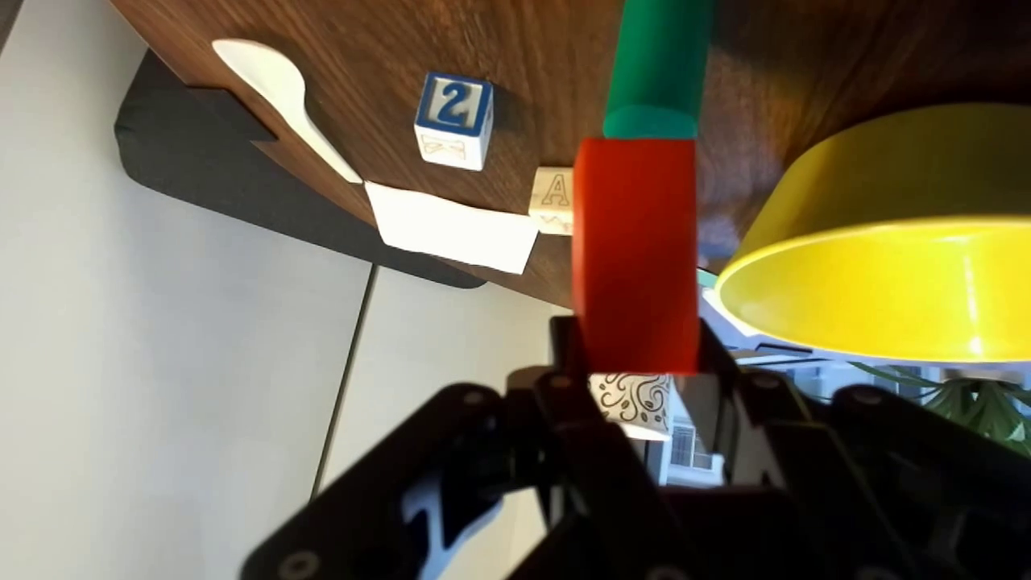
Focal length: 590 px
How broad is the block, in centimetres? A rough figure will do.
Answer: About 3 cm, judging by the image.
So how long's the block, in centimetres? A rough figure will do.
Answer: Around 6 cm, longest side.
